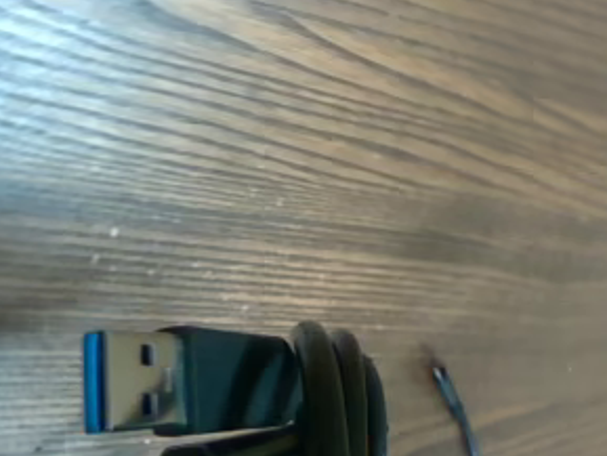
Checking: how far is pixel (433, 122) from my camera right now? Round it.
12 in.

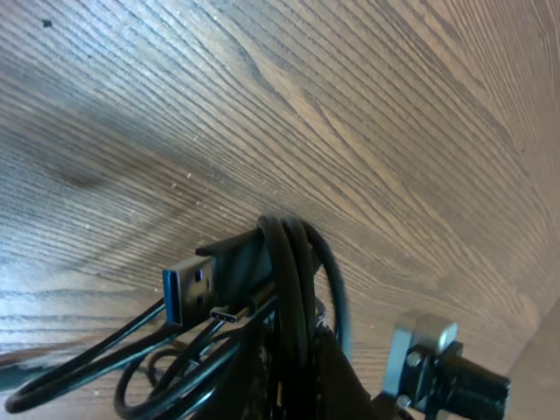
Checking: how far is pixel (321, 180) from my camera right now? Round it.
11 in.

